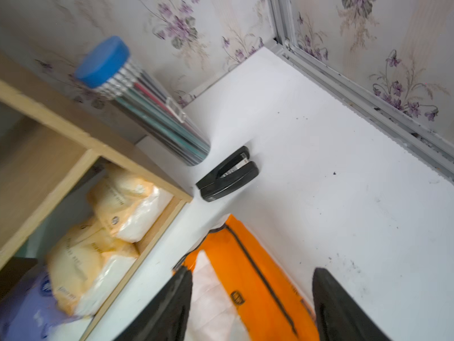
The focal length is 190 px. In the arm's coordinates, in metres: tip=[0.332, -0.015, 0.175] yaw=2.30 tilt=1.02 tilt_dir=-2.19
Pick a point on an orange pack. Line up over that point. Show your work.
Orange pack: pixel (257, 280)
Where the gripper would land: (286, 283)
Offset right in the picture ≈ -0.026 m
Offset up in the picture ≈ 0.001 m
Picture right, in the arm's axes = (cos(yaw), sin(yaw)) = (cos(2.30), sin(2.30)) = (-0.666, 0.746)
Picture up, in the arm's axes = (-sin(yaw), cos(yaw)) = (-0.746, -0.666)
Move = offset right · picture right + offset up · picture up = -0.026 · (-0.666, 0.746) + 0.001 · (-0.746, -0.666) = (0.017, -0.020) m
New position = tip + move = (0.332, -0.015) + (0.017, -0.020) = (0.349, -0.035) m
Distance to move = √(0.017² + (-0.020)²) = 0.026 m
Lined up to begin with (within 0.02 m)? 0.026 ≥ 0.02, so no
